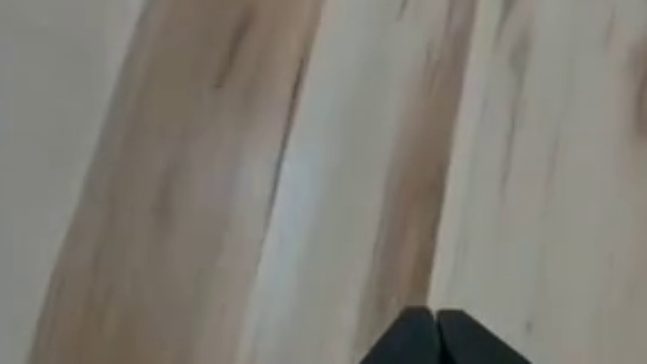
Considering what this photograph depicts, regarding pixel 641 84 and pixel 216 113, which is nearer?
pixel 216 113

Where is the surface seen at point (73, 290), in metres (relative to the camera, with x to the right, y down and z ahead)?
(-0.055, 0.024, 0.164)

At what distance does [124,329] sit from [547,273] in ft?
0.363

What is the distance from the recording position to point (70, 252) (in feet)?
0.548

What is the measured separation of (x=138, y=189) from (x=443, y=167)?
0.261ft

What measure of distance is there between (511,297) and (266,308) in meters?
0.066

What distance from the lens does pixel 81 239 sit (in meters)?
0.168

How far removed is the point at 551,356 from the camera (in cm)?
18.9

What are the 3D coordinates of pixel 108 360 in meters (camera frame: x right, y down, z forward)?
(-0.047, 0.040, 0.162)

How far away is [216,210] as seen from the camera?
0.178m

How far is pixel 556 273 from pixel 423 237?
4.0cm

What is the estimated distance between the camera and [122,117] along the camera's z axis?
0.179m

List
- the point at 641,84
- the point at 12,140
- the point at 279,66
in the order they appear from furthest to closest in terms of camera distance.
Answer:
the point at 641,84, the point at 279,66, the point at 12,140

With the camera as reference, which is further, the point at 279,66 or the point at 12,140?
the point at 279,66

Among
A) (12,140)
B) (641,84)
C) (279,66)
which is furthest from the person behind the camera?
(641,84)

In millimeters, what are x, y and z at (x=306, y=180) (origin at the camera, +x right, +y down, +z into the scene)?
(-4, 0, 186)

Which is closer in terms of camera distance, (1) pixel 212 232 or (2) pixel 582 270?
(1) pixel 212 232

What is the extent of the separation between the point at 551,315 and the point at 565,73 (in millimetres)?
74

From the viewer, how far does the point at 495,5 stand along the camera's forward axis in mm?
216

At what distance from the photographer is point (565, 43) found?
21.9cm

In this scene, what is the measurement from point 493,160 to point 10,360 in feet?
0.425

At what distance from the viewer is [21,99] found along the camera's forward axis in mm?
174

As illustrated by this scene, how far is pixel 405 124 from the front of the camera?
19.8 cm
